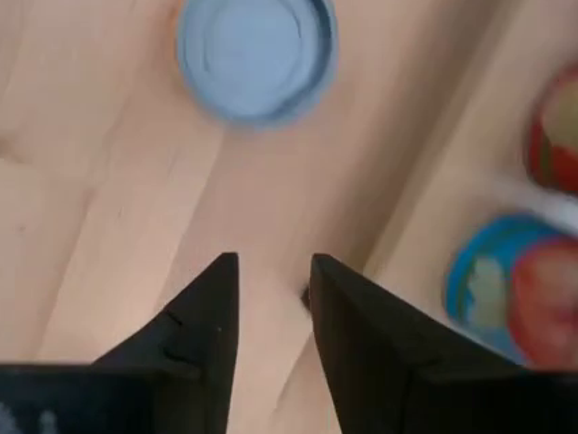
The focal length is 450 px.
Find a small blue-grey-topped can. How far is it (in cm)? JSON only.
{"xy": [257, 38], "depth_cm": 17.0}
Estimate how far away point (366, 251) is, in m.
0.250
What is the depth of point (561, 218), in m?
0.218
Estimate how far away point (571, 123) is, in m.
0.174
